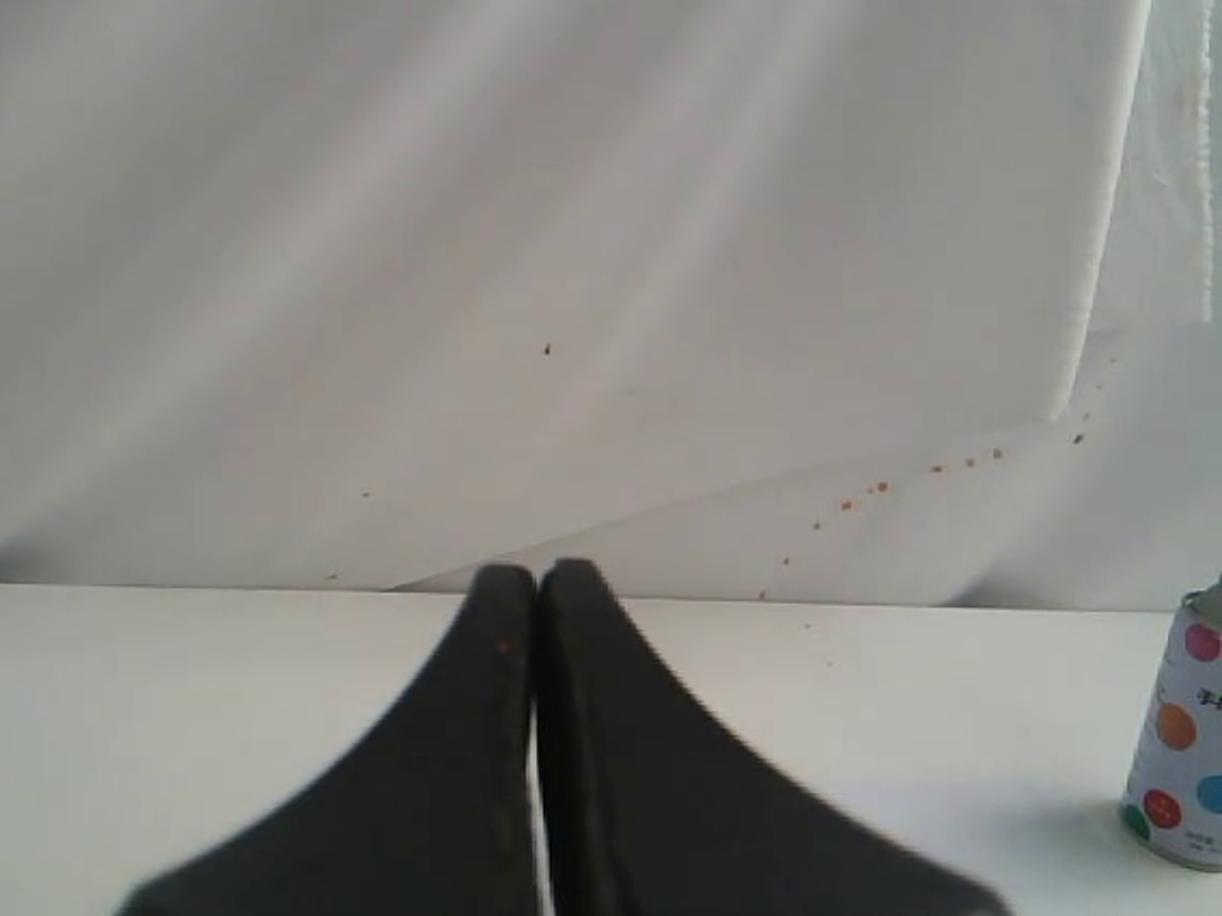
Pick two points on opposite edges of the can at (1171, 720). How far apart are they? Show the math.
Actual span ≈ 12.6 cm
Edges: (1171, 628), (1171, 861)
Apparent span = 861 - 628 = 233 px
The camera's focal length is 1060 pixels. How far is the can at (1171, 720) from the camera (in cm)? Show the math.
Distance from the camera = focal length · actual span / apparent span = 1060 · 12.6 / 233 = 57.3 cm
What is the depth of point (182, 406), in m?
0.713
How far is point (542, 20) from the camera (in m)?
0.633
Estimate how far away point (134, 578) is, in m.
0.764
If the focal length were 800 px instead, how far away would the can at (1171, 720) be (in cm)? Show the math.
Distance from the camera = focal length · actual span / apparent span = 800 · 12.6 / 233 = 43.3 cm
